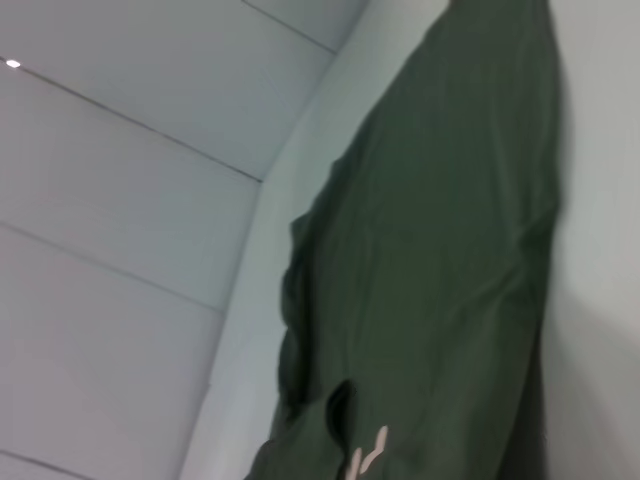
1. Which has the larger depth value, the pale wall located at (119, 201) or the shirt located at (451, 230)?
the pale wall
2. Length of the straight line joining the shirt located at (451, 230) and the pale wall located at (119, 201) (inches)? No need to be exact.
approx. 38 inches
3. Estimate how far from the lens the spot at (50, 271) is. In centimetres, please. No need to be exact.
approx. 109 centimetres
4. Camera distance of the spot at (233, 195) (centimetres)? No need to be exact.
approx. 141 centimetres
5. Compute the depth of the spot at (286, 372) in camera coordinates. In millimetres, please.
approx. 624 millimetres
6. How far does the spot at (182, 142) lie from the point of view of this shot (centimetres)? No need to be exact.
approx. 140 centimetres
